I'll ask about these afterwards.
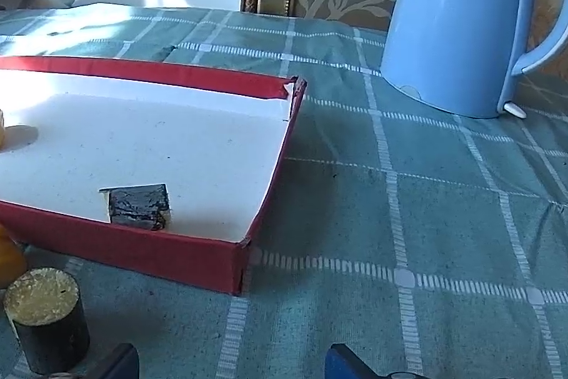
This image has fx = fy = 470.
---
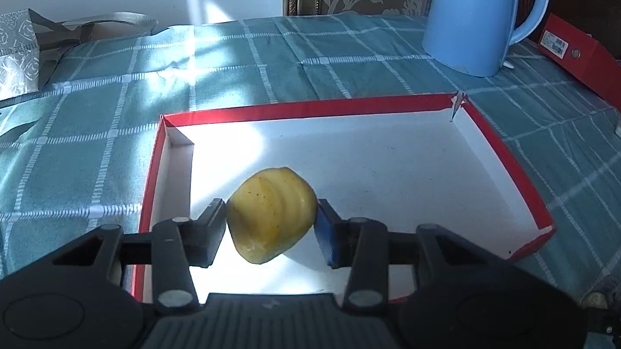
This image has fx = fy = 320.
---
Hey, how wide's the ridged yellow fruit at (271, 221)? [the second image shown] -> 4.4 cm, roughly.
